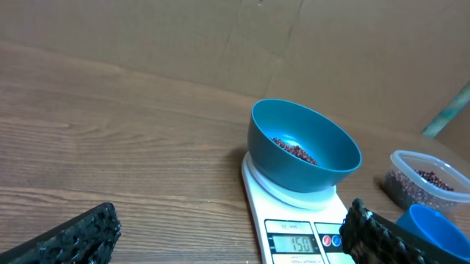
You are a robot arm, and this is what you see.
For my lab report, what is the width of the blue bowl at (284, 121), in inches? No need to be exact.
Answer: 5 in
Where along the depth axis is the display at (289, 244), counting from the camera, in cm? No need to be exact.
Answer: 28 cm
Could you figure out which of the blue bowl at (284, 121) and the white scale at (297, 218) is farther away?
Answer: the blue bowl
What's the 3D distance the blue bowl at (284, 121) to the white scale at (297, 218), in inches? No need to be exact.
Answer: 7 in
